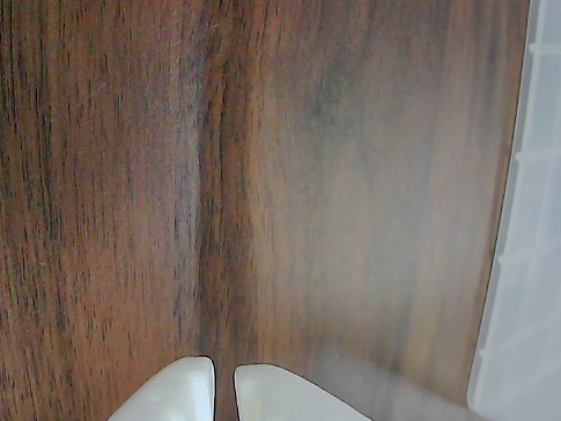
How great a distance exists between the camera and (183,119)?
0.119 m

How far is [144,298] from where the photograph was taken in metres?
0.126

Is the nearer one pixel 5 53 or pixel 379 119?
pixel 5 53

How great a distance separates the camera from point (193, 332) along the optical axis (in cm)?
13.6

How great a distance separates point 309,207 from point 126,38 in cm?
10.1

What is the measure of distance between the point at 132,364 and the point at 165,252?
2.12 inches

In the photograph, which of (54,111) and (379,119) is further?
(379,119)

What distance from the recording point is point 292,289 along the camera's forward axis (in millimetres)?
150

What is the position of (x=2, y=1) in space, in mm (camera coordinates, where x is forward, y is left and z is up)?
(97, 89, 67)

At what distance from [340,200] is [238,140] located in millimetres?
61

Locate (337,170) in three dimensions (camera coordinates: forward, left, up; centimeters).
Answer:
(14.8, -3.0, 2.0)

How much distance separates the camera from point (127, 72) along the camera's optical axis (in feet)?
0.366

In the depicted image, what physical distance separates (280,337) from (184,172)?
0.327 ft

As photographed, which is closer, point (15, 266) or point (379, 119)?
point (15, 266)

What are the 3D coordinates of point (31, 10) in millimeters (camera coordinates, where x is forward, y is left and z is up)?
(99, 82, 65)

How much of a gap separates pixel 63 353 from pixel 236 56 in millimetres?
143

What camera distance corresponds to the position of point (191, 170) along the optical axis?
12.4 cm

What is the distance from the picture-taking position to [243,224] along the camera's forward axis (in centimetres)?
13.6

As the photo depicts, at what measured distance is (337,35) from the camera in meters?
0.137

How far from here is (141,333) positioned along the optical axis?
129mm

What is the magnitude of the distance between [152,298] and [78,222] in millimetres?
43
